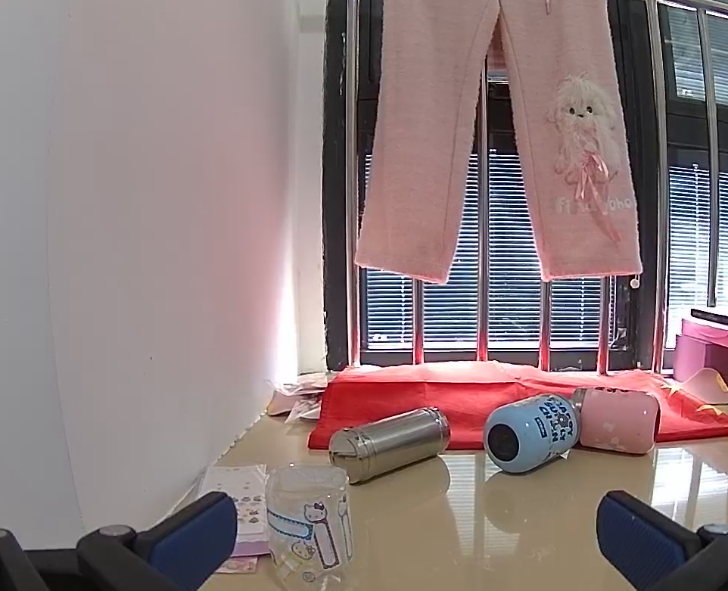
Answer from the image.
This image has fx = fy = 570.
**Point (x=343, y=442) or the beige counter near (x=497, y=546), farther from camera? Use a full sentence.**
Of the two, point (x=343, y=442) and the beige counter near (x=497, y=546), the farther is point (x=343, y=442).

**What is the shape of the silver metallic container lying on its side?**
The silver metallic container is cylindrical.

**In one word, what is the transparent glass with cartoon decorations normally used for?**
Drinking

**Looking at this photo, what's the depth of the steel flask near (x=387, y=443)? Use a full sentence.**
In this image, the depth of the steel flask near (x=387, y=443) is roughly 65.2 cm.

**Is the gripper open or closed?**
The gripper is open.

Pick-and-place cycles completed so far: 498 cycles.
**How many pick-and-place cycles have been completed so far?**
498 cycles

